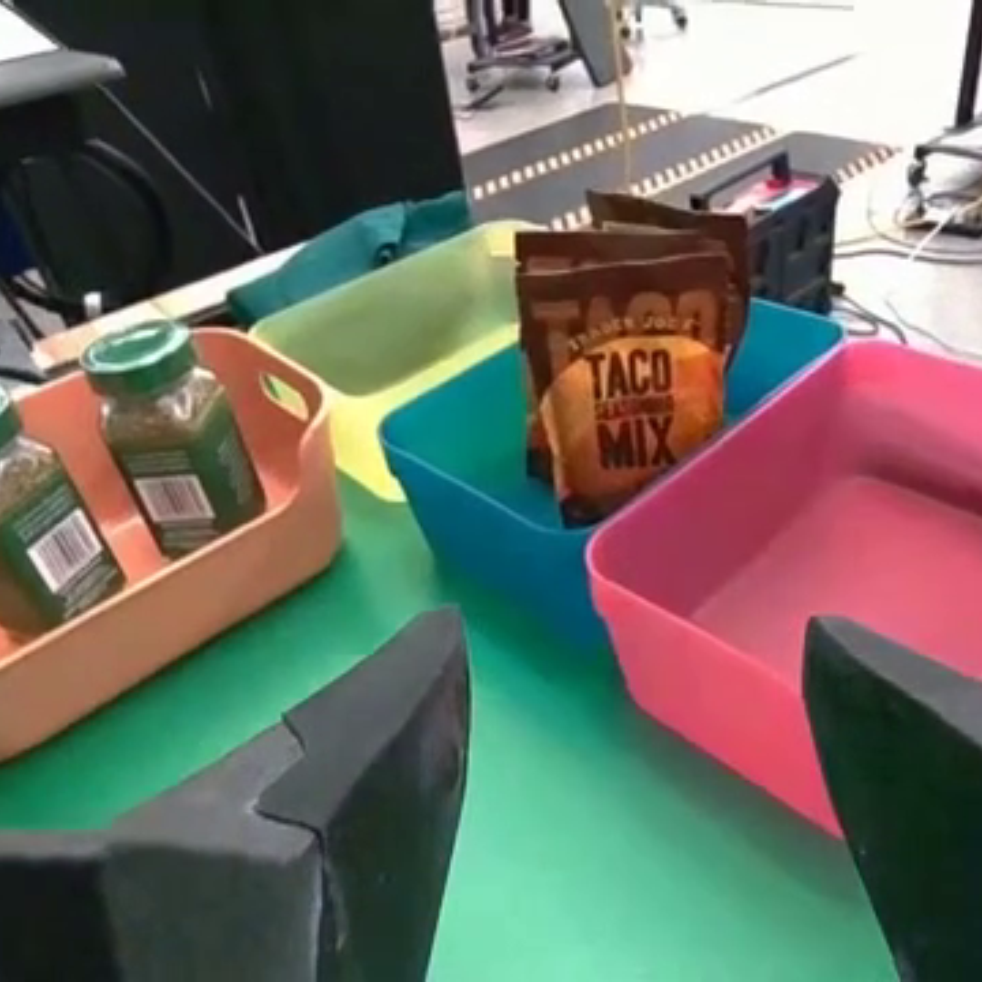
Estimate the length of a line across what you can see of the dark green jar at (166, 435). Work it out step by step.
True span ≈ 5.1 cm
Endpoints: (116, 458), (231, 407)
Span in the image = sqrt((231 - 116)^2 + (458 - 407)^2) = 126 px
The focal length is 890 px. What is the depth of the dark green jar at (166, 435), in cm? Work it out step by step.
Distance = focal length * true span / span in the image = 890 * 5.1 / 126 = 36.0 cm
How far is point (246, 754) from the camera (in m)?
0.07
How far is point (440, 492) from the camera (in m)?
0.35
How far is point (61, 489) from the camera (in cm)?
36.0
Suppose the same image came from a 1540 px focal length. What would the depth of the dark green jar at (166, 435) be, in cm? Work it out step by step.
Distance = focal length * true span / span in the image = 1540 * 5.1 / 126 = 62.3 cm
